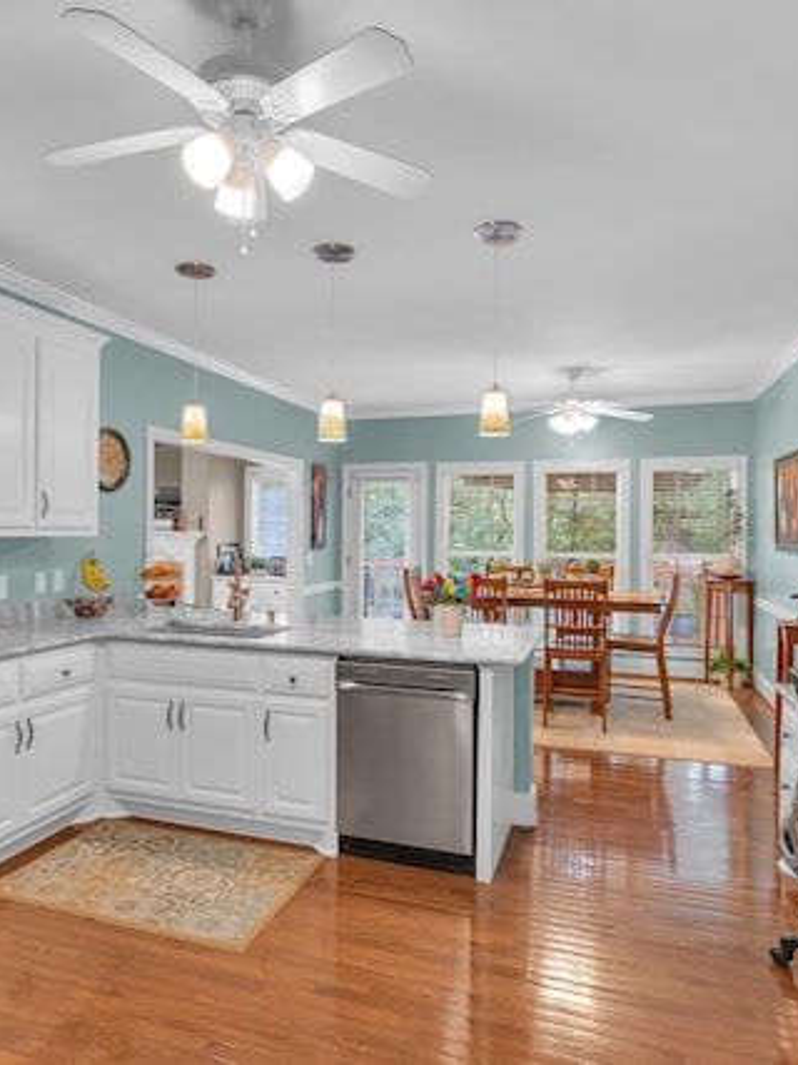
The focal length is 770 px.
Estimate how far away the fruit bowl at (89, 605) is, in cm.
408.6
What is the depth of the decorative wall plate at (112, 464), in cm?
453.1
